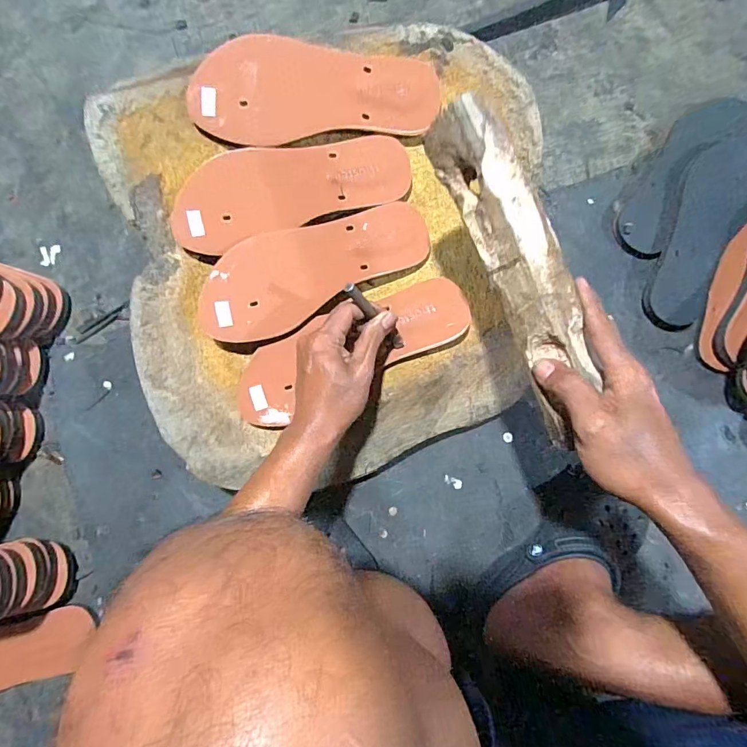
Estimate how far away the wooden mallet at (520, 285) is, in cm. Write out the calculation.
Endpoints: (432, 124), (572, 441)
Physical span ≈ 25.8 cm
Span in the image = √((572 - 432)² + (441 - 124)²) = 347 px
Focal length ≈ 450 px
Depth = focal length · physical span / span in the image = 450 · 25.8 / 347 = 33.5 cm
